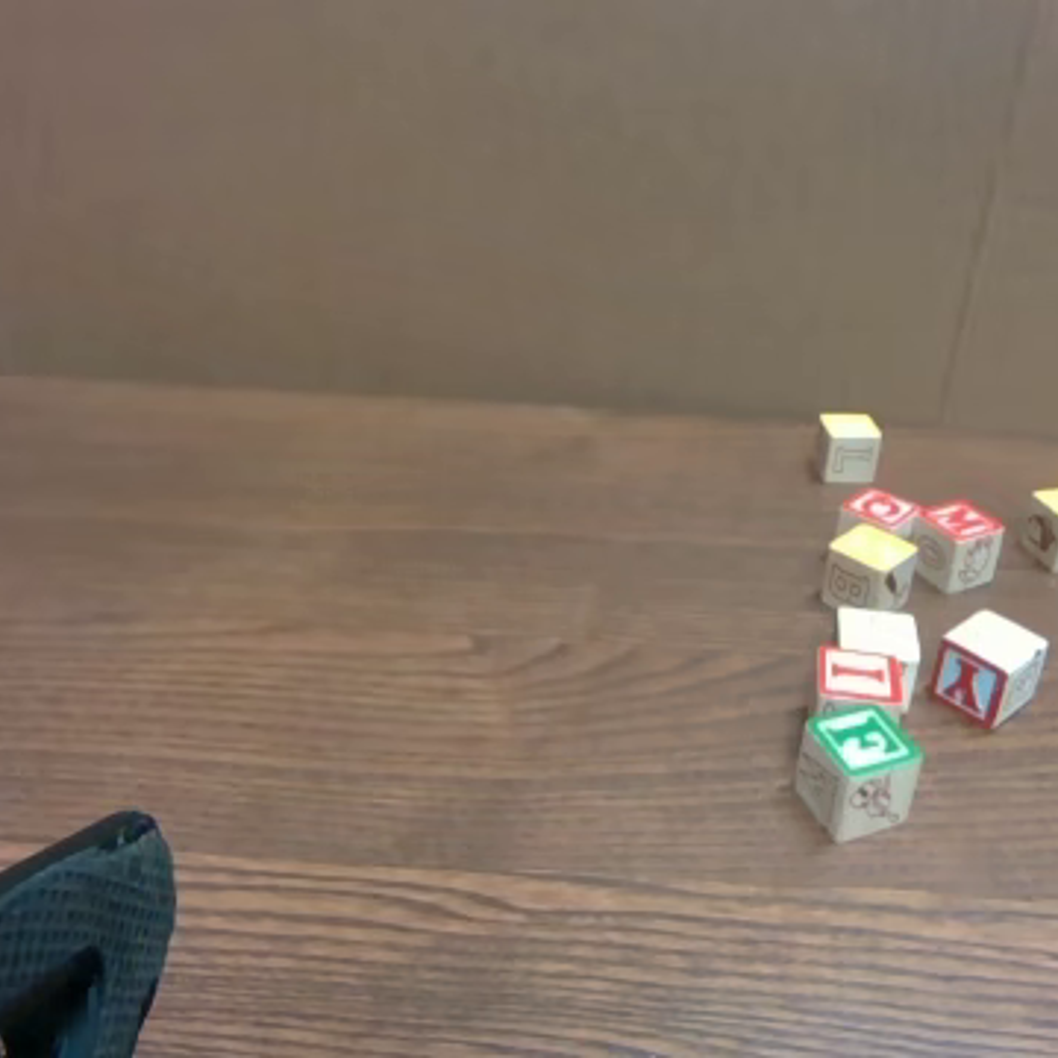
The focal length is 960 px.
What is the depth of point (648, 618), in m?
0.423
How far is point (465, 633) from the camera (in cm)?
40.7
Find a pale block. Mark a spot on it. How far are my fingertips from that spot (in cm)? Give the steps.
Where the fingertips would meet: at (649, 869), depth: about 9.5 cm
Pale block: at (991, 656), depth: about 36.2 cm
Ahead = object depth - fingertip depth = 36.2 - 9.5 = 26.7 cm
Right of the fingertips: about 12.7 cm
Down from the fingertips: about 1.4 cm
Distance = sqrt(ahead^2 + right^2 + down^2) = sqrt(26.7^2 + 12.7^2 + 1.4^2) = 29.6 cm
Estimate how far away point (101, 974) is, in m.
0.078
